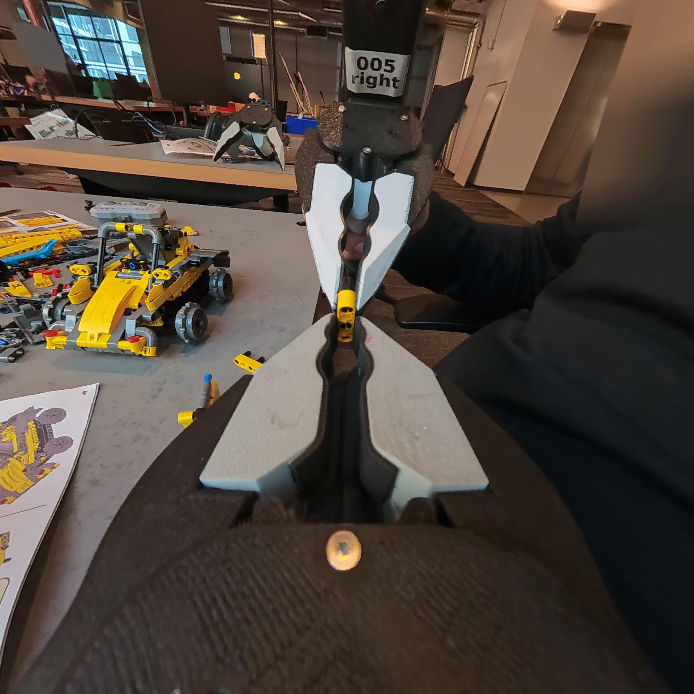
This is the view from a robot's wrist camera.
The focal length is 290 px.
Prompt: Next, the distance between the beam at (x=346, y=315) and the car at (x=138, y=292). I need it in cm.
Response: 22.3 cm

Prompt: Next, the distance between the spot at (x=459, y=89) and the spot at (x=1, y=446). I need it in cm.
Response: 133.5 cm

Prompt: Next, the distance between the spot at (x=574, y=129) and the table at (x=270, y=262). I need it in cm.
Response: 683.6 cm

